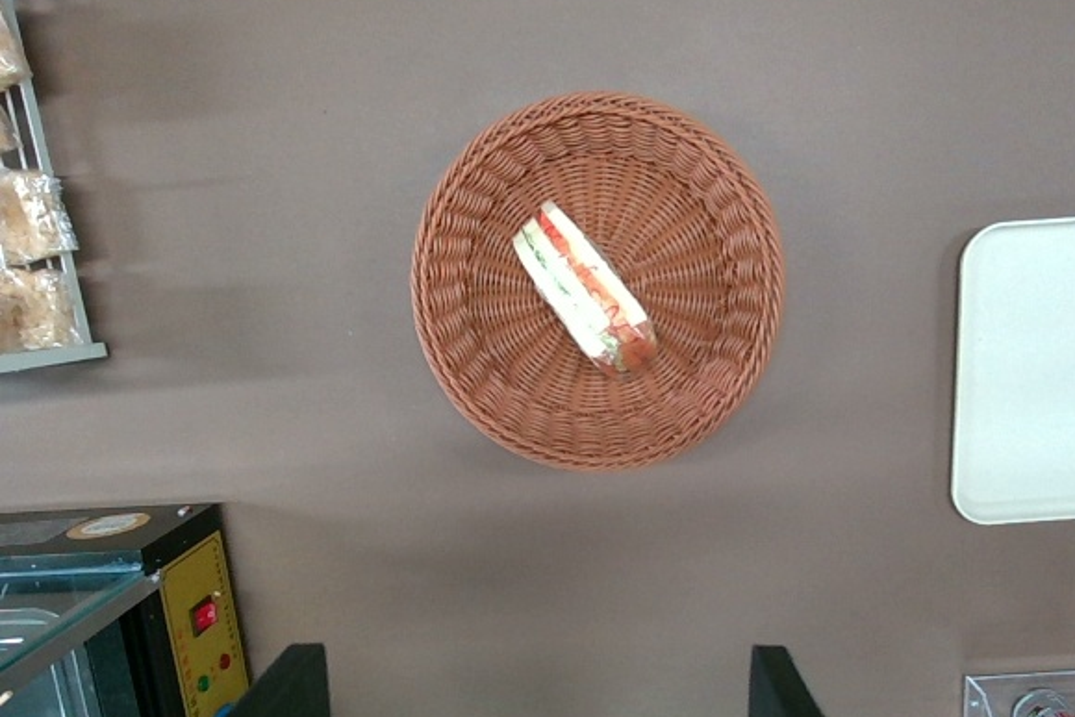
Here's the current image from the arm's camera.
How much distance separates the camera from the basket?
60 cm.

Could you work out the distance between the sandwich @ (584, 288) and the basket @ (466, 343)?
13 cm.

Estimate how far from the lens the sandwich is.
52 cm.

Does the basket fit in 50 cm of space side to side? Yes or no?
Yes.

